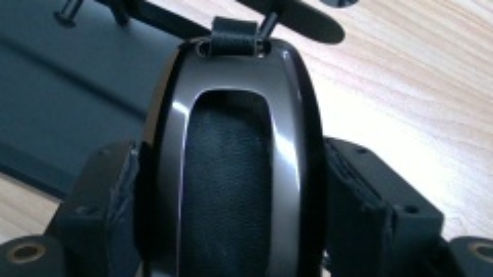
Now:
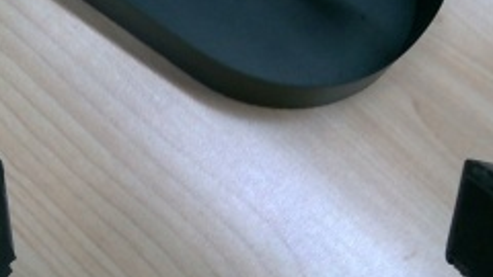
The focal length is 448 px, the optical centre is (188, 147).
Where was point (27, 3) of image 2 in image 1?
[6, 194]
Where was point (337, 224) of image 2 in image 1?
out of view
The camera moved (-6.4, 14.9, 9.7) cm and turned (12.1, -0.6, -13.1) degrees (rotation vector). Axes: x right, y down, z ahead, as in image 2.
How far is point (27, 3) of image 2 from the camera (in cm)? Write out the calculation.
Match in image 1: (6, 194)
Lens distortion: small
With the camera's turn undone = (6, 194) rotated by (-12.1, 0.6, 13.1) degrees = (-12, 248)
Shift in y = 248 - 3 = 245 px
Pixels from centre = 248 - 147 = 101 px
Depth = (focal length · move down - pixels from centre · move ahead) / shift = (448 · 14.9 - 101 · 9.7) / 245 = (6675.2 - 979.7) / 245 = 5695.5 / 245 = 23.2 cm
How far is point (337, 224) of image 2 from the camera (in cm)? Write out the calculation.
Match in image 1: out of view, so can't triangulate
Estimated depth ≈ 20.6 cm
